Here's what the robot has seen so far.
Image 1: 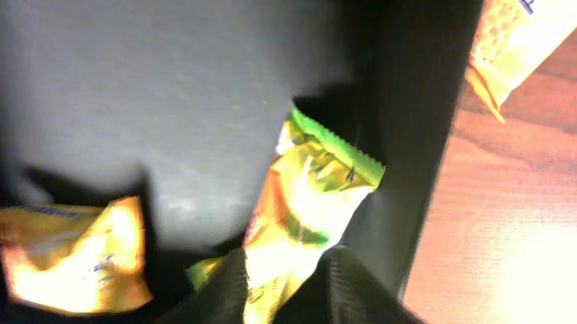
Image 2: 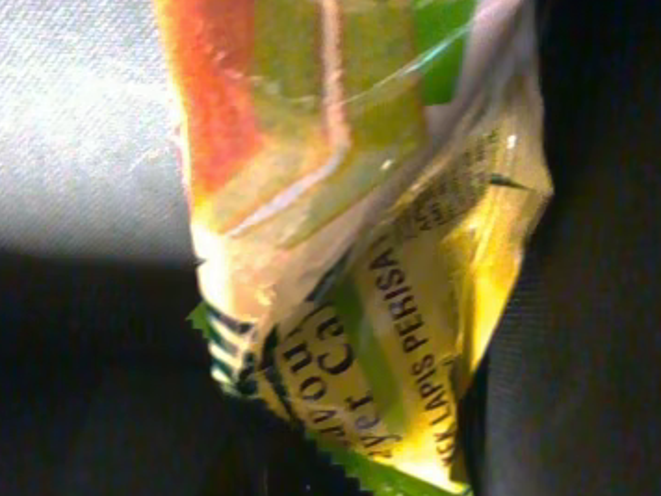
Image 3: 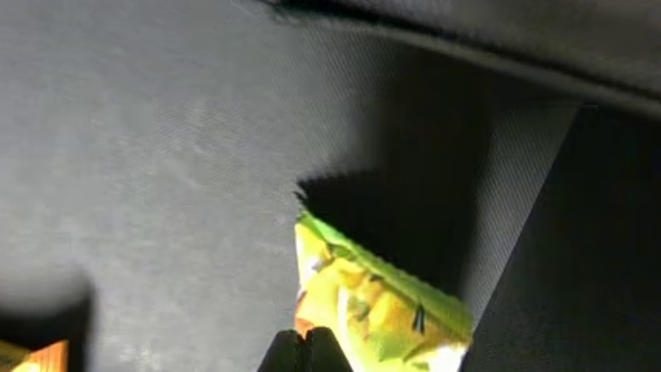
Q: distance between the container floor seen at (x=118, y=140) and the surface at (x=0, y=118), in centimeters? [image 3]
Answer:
Estimated: 3 cm.
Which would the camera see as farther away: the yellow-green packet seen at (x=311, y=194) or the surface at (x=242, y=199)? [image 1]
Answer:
The surface at (x=242, y=199) is deeper.
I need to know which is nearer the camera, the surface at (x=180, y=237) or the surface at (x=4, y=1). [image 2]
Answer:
The surface at (x=4, y=1), it seems.
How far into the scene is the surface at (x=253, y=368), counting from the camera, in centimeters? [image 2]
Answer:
It's roughly 8 cm from the lens.
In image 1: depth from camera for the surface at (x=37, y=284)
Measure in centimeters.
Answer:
14 cm or so.
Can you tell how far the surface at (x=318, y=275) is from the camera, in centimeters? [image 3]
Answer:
Looks like 13 cm.
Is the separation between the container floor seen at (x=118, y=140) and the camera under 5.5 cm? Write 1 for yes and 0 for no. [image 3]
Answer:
0
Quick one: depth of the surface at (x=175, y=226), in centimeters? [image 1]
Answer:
17 cm from the camera.
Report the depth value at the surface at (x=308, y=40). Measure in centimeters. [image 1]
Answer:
Depth: 14 cm.
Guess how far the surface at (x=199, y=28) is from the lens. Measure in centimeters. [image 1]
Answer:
It's roughly 14 cm from the lens.
